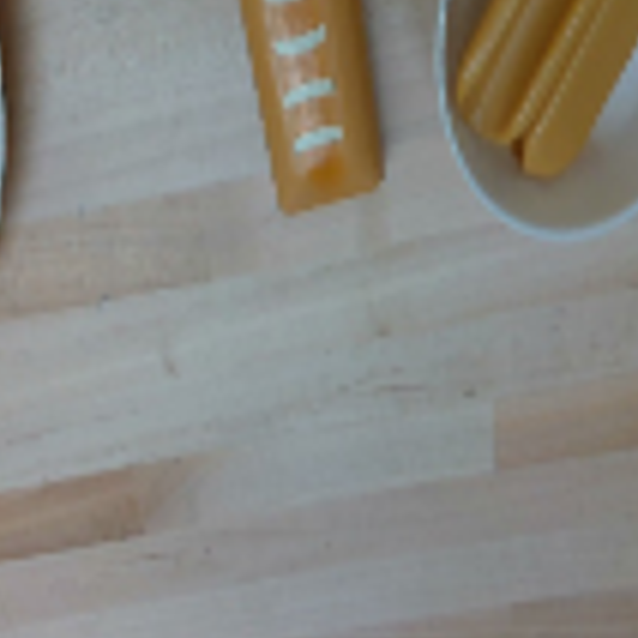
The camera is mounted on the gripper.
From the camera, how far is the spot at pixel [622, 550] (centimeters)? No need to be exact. 39 cm.
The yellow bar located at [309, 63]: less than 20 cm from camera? No.
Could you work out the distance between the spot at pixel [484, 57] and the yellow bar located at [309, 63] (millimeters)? 70 mm.
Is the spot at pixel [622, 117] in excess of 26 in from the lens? No.
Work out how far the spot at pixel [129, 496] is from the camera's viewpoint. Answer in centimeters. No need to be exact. 38 cm.
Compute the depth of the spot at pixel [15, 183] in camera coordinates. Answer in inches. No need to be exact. 13 in.
